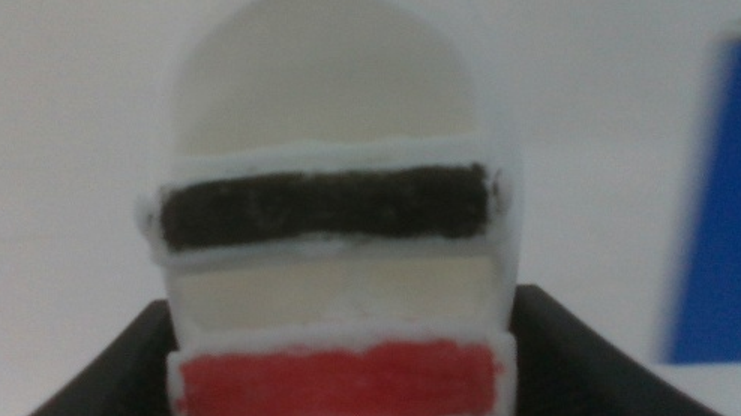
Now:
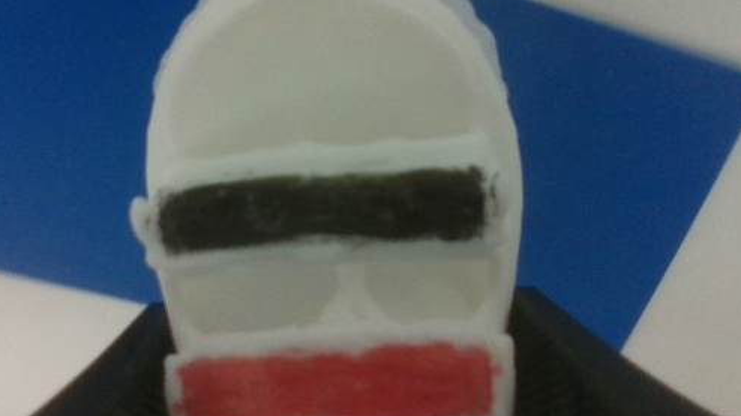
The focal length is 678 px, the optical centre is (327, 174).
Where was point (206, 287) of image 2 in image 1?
moved
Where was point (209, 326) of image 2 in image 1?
moved
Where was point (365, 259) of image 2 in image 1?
moved
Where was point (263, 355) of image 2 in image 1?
moved
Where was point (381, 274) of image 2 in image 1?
moved
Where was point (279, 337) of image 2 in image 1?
moved
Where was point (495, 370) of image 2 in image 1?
moved
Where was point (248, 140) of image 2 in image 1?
moved
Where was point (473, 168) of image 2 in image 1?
moved
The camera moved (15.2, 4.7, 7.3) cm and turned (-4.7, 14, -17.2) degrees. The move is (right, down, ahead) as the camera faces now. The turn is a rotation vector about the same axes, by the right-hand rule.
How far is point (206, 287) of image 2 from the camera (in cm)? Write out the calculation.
In image 1: it moved, so can't triangulate
Estimated depth ≈ 9.9 cm
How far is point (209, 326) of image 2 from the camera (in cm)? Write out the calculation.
In image 1: it moved, so can't triangulate
Estimated depth ≈ 10.0 cm
